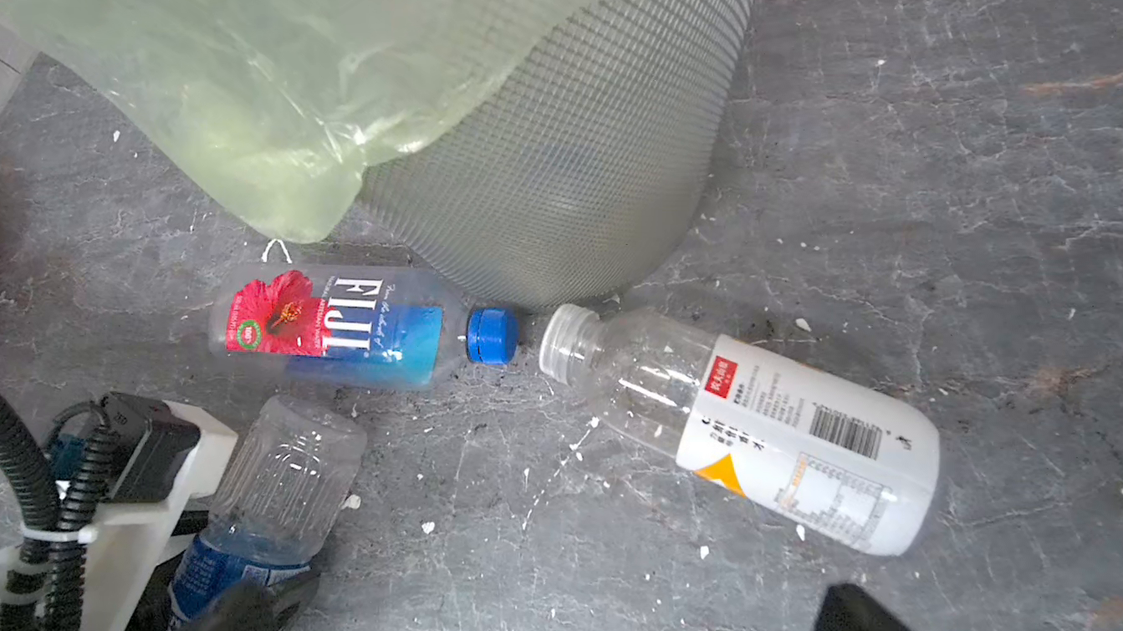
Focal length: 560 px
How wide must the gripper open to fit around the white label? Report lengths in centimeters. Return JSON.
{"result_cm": 6.2}
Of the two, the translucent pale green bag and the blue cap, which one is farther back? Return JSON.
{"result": "blue cap"}
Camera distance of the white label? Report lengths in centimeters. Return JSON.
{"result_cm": 25.1}
